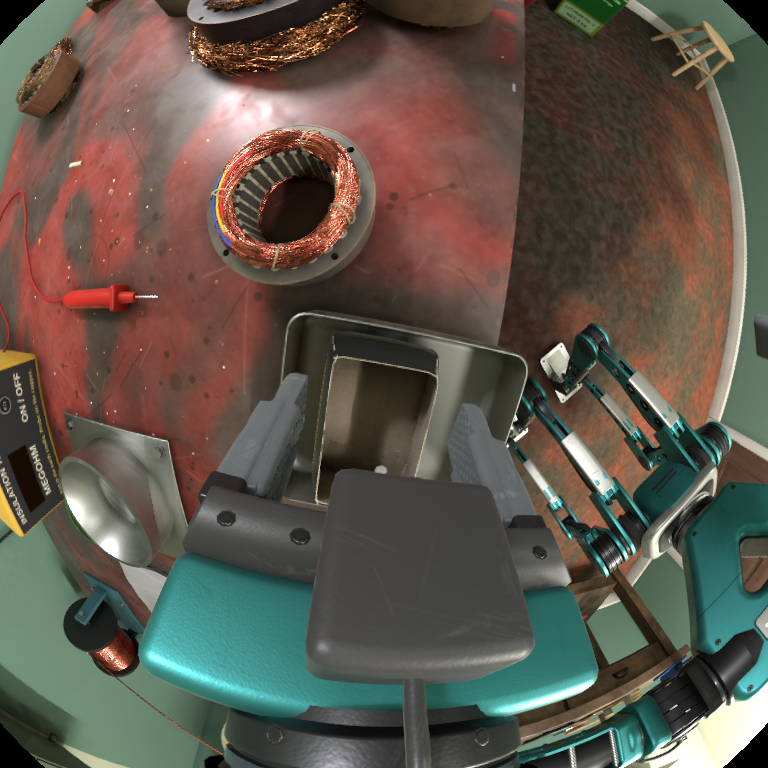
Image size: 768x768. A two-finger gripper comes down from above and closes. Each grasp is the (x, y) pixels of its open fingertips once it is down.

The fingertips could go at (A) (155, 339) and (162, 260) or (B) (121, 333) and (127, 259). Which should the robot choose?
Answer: B

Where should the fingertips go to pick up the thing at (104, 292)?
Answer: [[108, 319], [110, 275]]

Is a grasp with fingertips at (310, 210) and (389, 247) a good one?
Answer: Yes

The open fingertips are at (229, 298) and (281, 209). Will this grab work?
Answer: Yes

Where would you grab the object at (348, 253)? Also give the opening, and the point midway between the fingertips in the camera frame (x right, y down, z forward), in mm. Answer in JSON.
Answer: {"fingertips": [[240, 299], [300, 223]], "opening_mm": 59, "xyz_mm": [-69, -73, 166]}

